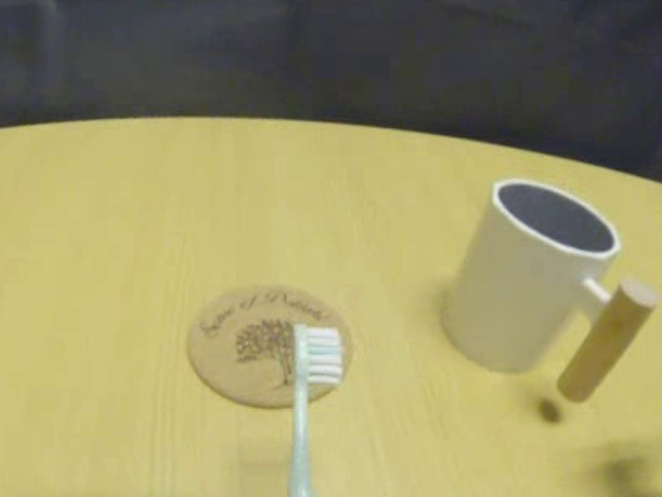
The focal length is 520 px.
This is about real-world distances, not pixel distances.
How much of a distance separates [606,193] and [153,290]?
0.574 metres

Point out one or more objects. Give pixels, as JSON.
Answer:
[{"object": "coaster", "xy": [266, 343]}, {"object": "toothbrush", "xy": [302, 476]}]

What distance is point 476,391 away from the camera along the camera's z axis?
274mm

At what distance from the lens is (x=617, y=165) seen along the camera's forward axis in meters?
0.801

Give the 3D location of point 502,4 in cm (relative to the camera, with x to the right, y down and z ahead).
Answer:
(25.5, -44.0, 67.3)

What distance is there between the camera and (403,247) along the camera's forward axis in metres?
0.394

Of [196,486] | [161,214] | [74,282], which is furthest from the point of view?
[161,214]

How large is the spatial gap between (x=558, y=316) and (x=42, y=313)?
12.07 inches

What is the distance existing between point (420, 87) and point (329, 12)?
187 mm

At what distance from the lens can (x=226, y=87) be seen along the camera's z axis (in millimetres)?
712

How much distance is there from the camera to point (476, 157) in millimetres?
604

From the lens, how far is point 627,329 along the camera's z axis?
0.223 meters

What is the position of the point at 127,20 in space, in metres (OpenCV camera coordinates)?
(-0.278, -0.392, 0.634)

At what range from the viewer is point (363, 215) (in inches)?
16.90

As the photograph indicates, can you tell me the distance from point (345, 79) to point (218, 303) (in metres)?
0.544

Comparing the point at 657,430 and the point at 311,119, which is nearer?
the point at 657,430

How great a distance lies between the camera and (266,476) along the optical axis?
0.206m

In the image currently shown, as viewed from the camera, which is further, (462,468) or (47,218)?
(47,218)
